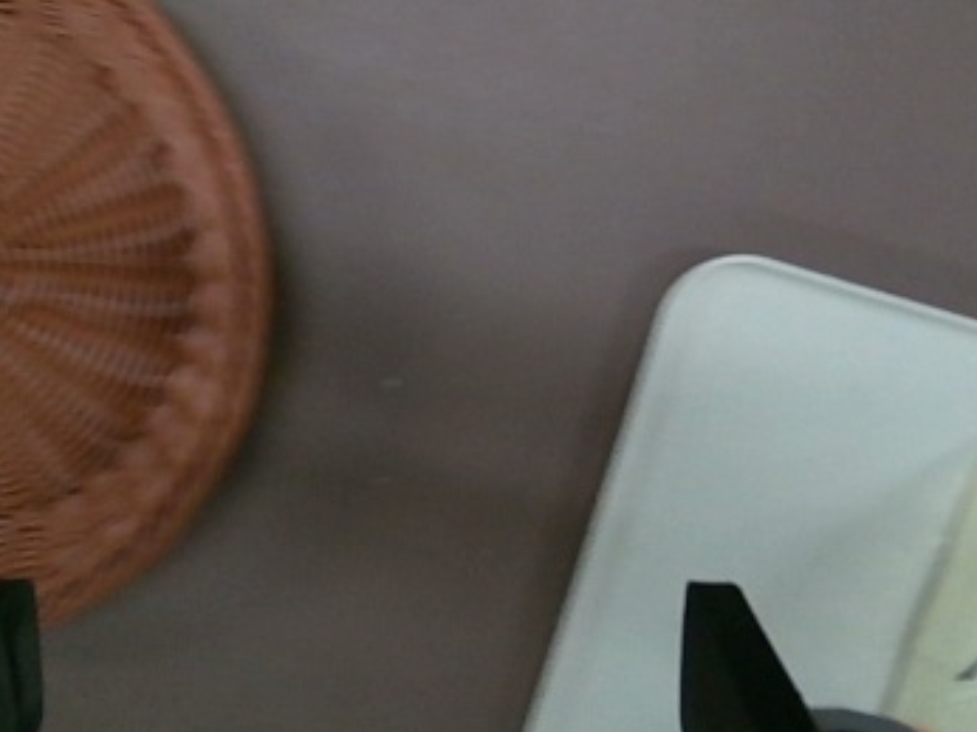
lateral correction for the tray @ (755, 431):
14.4 cm to the right
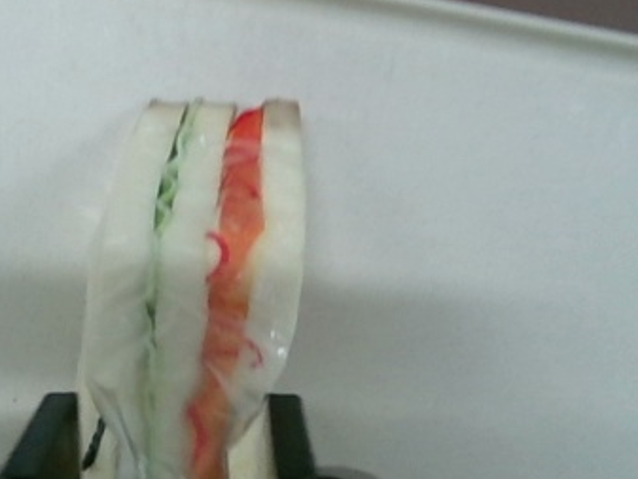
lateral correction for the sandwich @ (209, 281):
0.7 cm to the right
